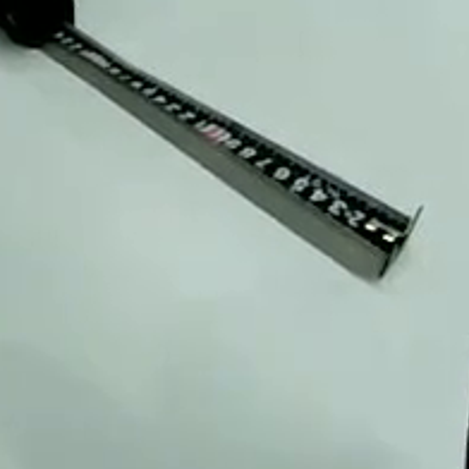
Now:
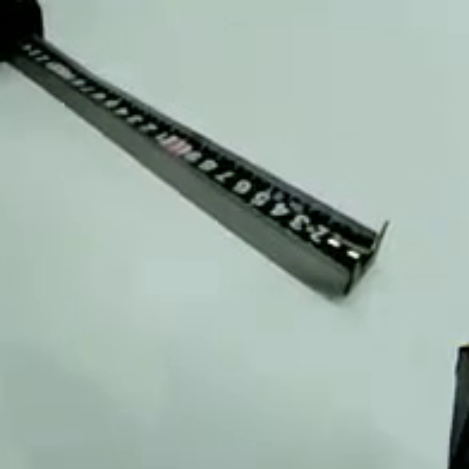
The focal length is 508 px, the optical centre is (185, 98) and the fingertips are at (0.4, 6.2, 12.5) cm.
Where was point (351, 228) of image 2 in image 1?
[387, 214]
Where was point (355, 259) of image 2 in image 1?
[390, 243]
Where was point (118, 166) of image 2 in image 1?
[155, 152]
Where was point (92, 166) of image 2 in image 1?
[127, 152]
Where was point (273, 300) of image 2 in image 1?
[308, 284]
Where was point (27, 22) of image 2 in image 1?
[59, 10]
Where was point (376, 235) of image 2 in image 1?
[410, 220]
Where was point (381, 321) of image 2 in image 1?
[412, 305]
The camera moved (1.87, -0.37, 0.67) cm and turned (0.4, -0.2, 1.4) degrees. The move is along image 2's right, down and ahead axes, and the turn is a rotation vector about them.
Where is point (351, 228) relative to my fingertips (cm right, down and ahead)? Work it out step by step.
Same point in image 1: (387, 214)
Lens distortion: too large to triangulate
Depth ≈ 18.2 cm
Right of the camera ≈ 6.3 cm
Down from the camera ≈ 5.0 cm
From the fingertips = (right, down, depth) − fingertips = (6.3, 5.0, 18.2) − (0.4, 6.2, 12.5) = (5.9, -1.2, 5.7) cm
Between the fingers? no
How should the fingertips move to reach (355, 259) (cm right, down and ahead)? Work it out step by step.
Same point in image 1: (390, 243)
Lens distortion: too large to triangulate
Depth ≈ 17.2 cm
Right of the camera ≈ 6.2 cm
Down from the camera ≈ 5.9 cm
From the fingertips = (right, down, depth) − fingertips = (6.2, 5.9, 17.2) − (0.4, 6.2, 12.5) = (5.8, -0.3, 4.7) cm
Between the fingers? no
